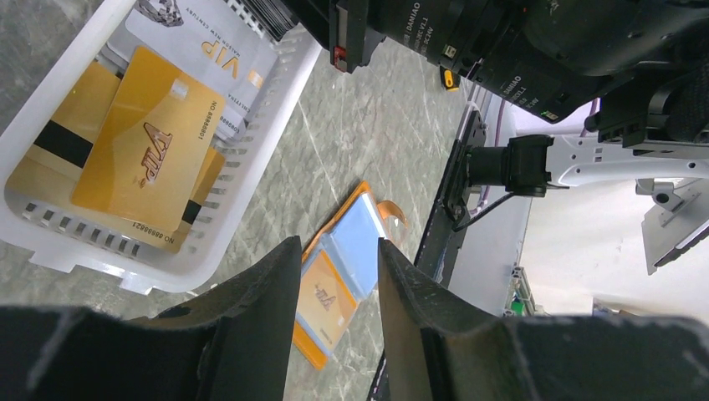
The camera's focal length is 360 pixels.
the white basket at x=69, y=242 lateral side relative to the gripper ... left
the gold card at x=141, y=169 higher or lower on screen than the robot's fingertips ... higher
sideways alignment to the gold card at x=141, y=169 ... 105 mm left
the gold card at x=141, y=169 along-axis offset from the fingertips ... 50 mm
